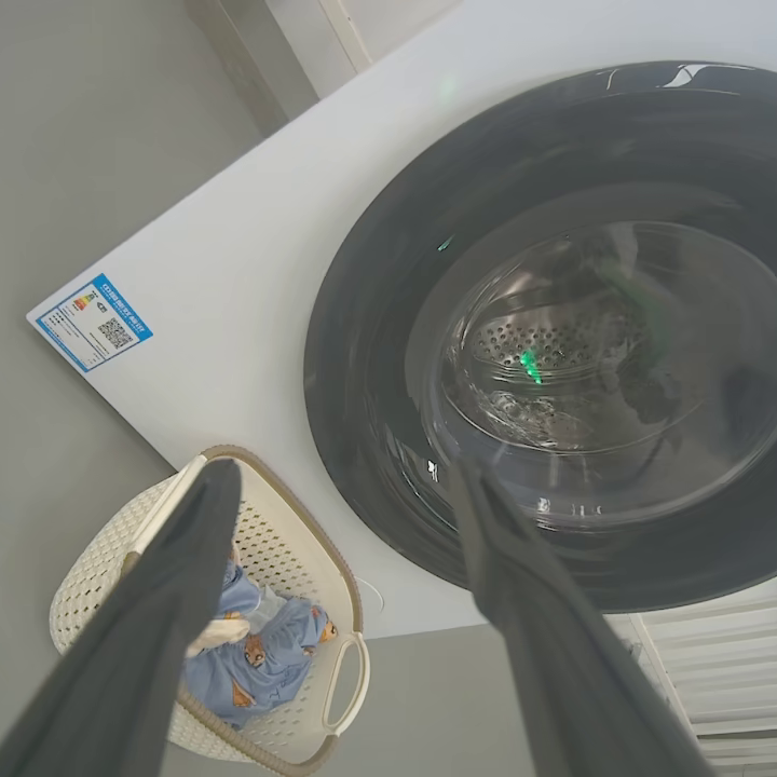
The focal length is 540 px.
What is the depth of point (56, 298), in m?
0.47
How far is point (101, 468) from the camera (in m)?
0.53
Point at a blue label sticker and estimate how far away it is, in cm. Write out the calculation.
Pixel: (94, 325)
Edges: (70, 294), (115, 356)
Size in the image = sqrt((115 - 70)^2 + (356 - 294)^2) = 77 px
True size ≈ 6.5 cm
Distance = focal length * true size / size in the image = 540 * 6.5 / 77 = 45.6 cm
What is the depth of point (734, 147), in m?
0.31
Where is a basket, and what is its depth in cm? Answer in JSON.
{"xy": [286, 551], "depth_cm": 59.4}
